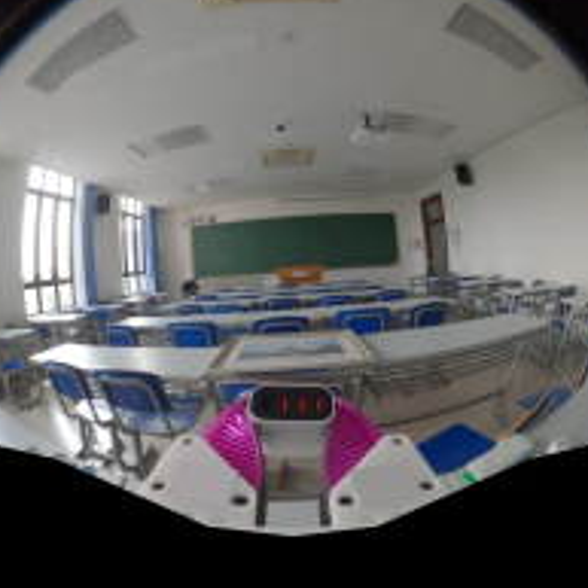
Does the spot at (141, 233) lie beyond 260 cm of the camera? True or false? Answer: true
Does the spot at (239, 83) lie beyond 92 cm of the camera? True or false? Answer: true
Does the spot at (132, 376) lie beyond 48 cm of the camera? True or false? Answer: true
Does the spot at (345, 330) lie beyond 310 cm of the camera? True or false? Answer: false
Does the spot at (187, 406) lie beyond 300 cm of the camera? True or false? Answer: false
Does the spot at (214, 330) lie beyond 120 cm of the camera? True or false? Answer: true
